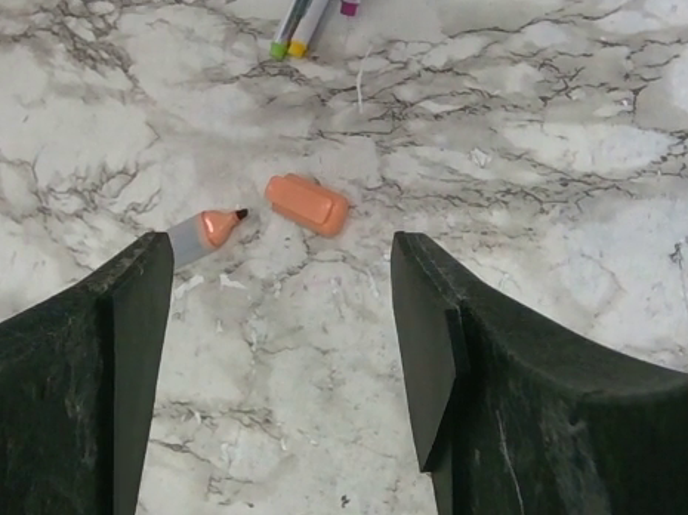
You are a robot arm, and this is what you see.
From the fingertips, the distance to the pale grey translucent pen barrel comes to 23.1cm.
